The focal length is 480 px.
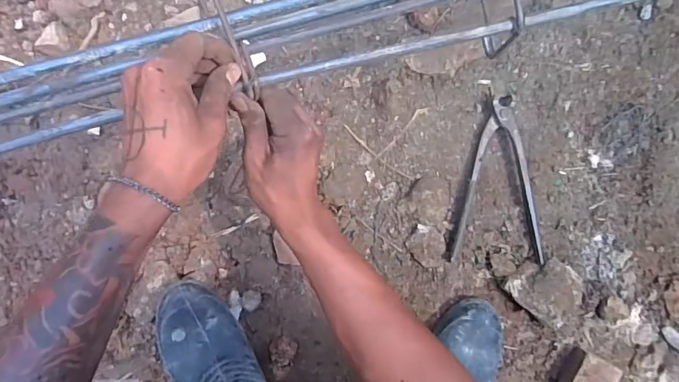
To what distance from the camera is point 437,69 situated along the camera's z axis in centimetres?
60.9

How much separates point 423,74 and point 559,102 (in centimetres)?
18.9

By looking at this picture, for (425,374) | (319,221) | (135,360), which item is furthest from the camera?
(135,360)

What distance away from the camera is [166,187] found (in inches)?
12.33

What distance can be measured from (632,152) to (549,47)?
0.177 meters

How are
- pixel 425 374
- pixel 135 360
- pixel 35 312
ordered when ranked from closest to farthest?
pixel 35 312 < pixel 425 374 < pixel 135 360

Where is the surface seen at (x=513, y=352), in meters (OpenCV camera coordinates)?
(0.238, 0.222, 0.655)

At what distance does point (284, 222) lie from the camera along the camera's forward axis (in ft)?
1.320

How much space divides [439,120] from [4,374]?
1.680 feet

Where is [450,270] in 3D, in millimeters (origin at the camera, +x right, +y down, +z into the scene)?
(144, 104, 623)

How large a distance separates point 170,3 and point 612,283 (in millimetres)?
679

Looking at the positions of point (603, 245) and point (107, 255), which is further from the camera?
point (603, 245)

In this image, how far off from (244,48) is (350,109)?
256 millimetres

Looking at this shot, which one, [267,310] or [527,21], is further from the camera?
[267,310]

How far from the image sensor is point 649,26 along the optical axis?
2.127 feet

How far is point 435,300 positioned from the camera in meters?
0.626

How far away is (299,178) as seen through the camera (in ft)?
1.298

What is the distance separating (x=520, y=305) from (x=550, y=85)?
0.290 metres

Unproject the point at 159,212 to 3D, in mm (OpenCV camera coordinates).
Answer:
(-117, 14, 312)

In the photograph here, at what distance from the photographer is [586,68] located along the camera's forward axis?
0.642 m

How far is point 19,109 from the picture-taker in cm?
37.8

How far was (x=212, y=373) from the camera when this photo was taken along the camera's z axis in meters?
0.550

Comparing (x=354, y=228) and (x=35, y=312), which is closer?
(x=35, y=312)
